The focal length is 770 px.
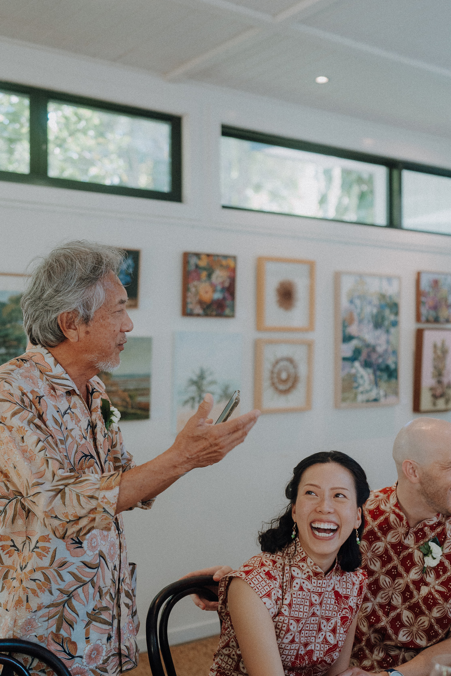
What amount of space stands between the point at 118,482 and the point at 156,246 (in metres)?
2.54

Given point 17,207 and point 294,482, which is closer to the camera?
point 294,482

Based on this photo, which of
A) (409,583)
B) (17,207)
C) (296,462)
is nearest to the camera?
(409,583)

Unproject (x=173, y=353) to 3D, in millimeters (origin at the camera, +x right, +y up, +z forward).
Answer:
(-282, -83, 4241)

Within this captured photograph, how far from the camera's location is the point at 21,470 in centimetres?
177

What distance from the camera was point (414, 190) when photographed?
5488 millimetres

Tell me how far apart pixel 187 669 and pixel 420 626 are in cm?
198

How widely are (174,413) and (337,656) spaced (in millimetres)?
2331

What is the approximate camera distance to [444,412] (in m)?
5.55

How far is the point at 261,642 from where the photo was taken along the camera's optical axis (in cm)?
183

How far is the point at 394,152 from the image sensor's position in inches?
208

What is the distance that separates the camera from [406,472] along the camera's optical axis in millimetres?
2366

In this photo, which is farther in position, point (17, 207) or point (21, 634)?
point (17, 207)

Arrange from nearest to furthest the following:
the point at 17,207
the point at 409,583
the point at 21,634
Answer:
the point at 21,634, the point at 409,583, the point at 17,207

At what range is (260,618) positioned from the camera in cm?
186

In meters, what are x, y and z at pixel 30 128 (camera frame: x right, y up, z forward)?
(-0.95, 1.02, 3.85)

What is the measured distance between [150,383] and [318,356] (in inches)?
47.8

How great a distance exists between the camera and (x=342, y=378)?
491cm

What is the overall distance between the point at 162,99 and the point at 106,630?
3054 mm

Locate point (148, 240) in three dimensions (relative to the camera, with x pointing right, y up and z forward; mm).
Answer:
(-412, 519, 4178)

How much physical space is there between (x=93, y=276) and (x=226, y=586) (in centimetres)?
88

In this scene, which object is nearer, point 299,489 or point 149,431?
point 299,489

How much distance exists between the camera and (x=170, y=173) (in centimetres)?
432
